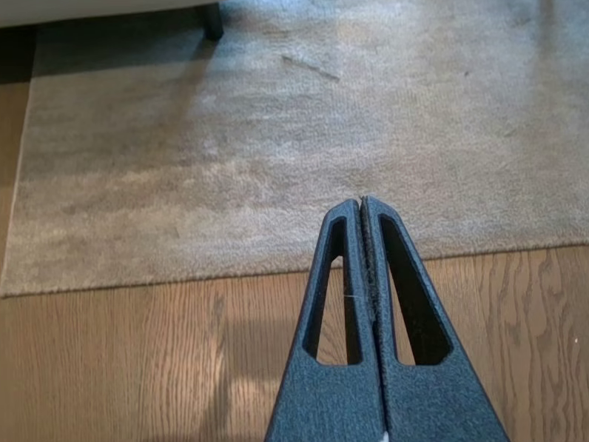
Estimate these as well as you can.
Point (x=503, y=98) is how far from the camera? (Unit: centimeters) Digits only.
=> 79.0
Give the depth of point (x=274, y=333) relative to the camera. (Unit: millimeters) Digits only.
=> 699
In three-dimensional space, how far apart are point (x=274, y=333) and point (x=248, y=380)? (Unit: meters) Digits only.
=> 0.076
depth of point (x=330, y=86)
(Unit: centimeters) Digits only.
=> 83.2
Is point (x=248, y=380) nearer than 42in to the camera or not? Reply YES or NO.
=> YES
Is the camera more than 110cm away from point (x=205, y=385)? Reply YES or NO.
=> NO
